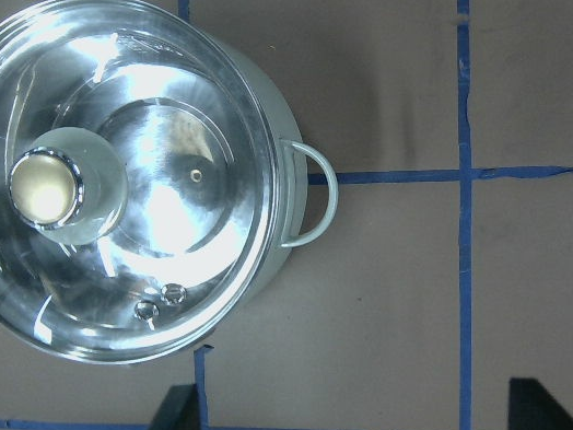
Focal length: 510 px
### Which one is closer to the lens, the spot at pixel 312,192 or the spot at pixel 317,234, in this image?
A) the spot at pixel 312,192 B) the spot at pixel 317,234
B

### Which one is closer to the lens, the spot at pixel 262,267 or the spot at pixel 310,281, in this image?
A) the spot at pixel 262,267 B) the spot at pixel 310,281
A

### Tell me the distance from the camera to the spot at pixel 305,324.
A) 47 centimetres B) 23 centimetres
A

